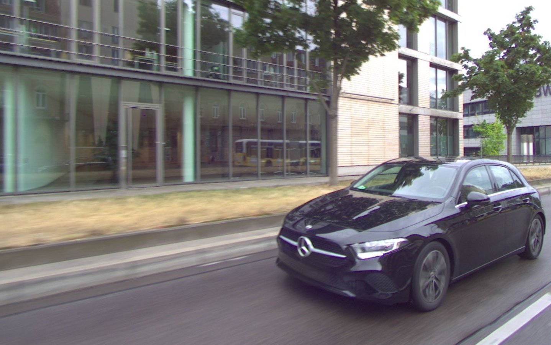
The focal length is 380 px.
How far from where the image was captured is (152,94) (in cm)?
1594

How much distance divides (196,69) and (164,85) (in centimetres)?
457

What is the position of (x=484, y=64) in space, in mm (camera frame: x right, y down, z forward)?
(11768, -5846, 20350)

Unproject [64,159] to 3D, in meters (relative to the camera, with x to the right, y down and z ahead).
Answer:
(-9.56, -0.61, 18.04)

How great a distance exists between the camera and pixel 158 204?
25.6ft

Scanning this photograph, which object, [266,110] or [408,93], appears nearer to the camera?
[266,110]

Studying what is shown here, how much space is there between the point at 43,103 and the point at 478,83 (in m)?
22.9

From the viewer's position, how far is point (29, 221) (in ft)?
19.5

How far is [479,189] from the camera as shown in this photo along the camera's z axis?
4.64m

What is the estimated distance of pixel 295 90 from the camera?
60.6 ft

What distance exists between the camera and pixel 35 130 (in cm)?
1264

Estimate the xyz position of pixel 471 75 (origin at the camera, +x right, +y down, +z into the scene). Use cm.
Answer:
(1219, -579, 2259)

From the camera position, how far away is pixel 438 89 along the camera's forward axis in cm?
2671

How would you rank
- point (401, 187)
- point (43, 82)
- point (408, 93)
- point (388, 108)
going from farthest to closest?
point (408, 93) > point (388, 108) > point (43, 82) > point (401, 187)

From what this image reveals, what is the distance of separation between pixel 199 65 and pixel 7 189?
25.3ft

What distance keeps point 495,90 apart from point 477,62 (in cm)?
240

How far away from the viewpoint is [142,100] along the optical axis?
16.8 meters

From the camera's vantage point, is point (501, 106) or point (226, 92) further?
point (501, 106)

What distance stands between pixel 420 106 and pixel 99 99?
751 inches

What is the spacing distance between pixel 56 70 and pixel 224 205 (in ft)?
31.0

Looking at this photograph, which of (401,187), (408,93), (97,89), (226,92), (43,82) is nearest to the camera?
(401,187)

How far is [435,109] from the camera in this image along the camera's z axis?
2580 centimetres

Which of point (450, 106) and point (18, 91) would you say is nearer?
point (18, 91)
